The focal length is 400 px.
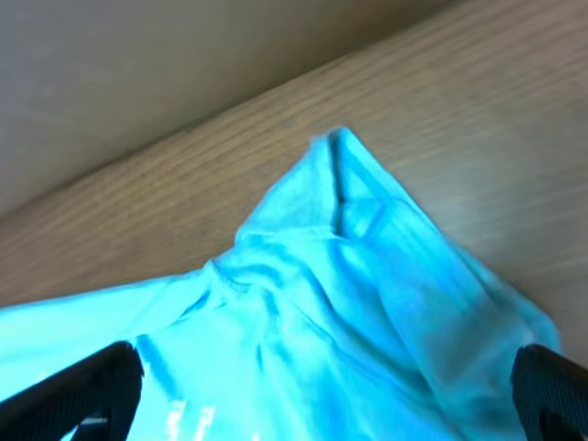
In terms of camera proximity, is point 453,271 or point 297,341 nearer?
point 453,271

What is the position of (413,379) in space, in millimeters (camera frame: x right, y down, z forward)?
(66, 88, 215)

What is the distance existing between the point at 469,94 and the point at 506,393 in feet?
0.54

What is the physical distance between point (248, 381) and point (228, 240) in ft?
0.30

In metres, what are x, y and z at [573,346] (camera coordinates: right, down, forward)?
(0.140, 0.063, 0.187)

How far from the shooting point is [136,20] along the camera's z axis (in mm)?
199

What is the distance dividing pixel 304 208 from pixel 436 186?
0.264 feet

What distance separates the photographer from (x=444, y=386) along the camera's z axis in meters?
0.21

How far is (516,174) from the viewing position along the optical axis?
20.7 centimetres

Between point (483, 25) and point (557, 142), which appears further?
point (483, 25)

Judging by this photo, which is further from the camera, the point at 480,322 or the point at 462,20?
the point at 462,20

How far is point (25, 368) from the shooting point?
1.091 feet

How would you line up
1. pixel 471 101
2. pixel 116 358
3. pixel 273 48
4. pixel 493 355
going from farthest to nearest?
pixel 273 48, pixel 471 101, pixel 493 355, pixel 116 358

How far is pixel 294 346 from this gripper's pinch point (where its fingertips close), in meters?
0.15

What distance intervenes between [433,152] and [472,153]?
22mm

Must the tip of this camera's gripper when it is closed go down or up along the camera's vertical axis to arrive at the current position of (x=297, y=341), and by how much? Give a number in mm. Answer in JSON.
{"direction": "down", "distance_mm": 39}

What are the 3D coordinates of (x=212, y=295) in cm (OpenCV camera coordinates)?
(-5.3, 5.0, 26.8)

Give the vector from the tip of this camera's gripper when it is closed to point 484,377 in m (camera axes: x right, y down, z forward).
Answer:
(0.091, 0.047, 0.104)

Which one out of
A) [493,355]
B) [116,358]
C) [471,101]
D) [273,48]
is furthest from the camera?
[273,48]

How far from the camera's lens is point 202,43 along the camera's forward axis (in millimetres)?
227

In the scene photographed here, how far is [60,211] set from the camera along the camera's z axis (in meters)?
0.34

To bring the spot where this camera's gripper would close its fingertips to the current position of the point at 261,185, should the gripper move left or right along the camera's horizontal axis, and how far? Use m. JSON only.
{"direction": "left", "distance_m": 0.029}

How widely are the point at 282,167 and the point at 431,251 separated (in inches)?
4.33

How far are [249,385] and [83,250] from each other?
17.3 centimetres

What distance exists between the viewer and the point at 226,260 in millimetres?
267

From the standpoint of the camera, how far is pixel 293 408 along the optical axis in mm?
239

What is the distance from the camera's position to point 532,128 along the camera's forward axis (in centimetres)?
20.7
